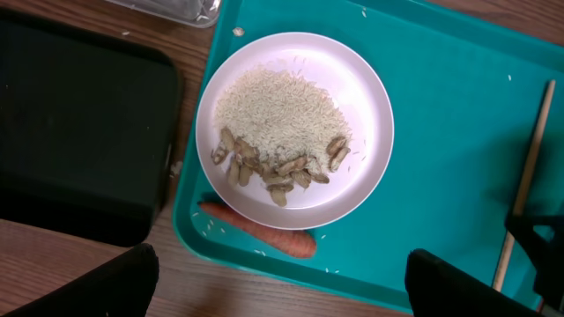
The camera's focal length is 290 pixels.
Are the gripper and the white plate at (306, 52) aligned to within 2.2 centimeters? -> No
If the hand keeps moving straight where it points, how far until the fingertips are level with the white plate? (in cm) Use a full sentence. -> Measured along the approach axis, the fingertips are short of the white plate by 21.3 centimeters.
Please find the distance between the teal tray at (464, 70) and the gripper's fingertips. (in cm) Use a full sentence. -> The distance from the fingertips to the teal tray is 28.3 centimeters.
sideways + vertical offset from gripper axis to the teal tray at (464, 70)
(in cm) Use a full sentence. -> The in-plane displacement from the gripper axis to the teal tray at (464, 70) amounts to 17.9 centimeters to the right and 2.8 centimeters up.
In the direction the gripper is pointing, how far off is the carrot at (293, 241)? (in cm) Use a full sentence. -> To be level with the carrot, the gripper must still advance 15.4 centimeters.
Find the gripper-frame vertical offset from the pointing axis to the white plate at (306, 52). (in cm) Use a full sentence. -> The up/down offset of the white plate at (306, 52) from the tool axis, in gripper coordinates, is 4.4 centimeters up.
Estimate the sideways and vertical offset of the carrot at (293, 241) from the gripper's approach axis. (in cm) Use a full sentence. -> To line the gripper up with the carrot at (293, 241) in its own frame, it should move 1.1 centimeters to the right and 13.1 centimeters down.
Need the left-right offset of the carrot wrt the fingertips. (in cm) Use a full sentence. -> Seen from the wrist camera, the carrot is offset from the fingertips by 1.1 centimeters to the right.
